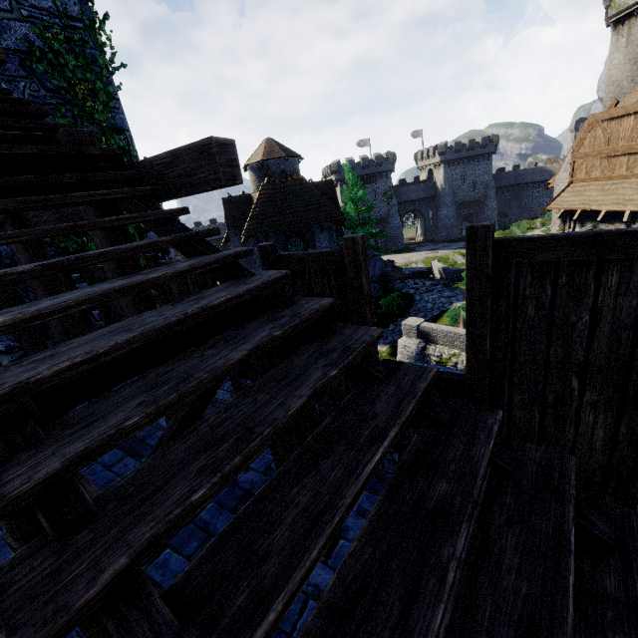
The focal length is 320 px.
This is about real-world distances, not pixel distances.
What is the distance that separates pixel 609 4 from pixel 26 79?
5424 centimetres

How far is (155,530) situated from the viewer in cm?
92

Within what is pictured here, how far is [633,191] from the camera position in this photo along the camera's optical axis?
14.2 metres

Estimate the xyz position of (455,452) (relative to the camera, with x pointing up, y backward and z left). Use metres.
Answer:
(-0.63, -1.51, -0.64)

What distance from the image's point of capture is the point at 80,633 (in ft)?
8.87

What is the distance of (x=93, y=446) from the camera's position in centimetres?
107

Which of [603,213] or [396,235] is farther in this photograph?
[396,235]

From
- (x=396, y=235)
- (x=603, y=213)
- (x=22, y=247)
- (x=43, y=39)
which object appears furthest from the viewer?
(x=396, y=235)

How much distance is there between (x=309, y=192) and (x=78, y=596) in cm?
2408

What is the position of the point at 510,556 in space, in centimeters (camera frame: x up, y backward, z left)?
(-91, -123, -74)

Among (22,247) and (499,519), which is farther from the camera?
(22,247)

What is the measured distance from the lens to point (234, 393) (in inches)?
174

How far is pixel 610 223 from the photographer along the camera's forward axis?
622 inches

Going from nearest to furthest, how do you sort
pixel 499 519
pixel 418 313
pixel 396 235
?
pixel 499 519 → pixel 418 313 → pixel 396 235

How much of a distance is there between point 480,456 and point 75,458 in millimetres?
1602

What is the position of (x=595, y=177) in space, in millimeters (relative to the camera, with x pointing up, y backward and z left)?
(7089, -16031, -13902)

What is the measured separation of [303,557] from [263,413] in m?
0.54

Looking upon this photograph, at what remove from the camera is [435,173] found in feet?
205

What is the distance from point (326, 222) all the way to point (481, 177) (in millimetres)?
52837

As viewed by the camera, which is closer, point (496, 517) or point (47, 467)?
point (47, 467)

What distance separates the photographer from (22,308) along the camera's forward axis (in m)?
1.54

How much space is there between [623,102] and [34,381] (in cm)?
5153

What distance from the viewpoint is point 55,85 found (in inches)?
260
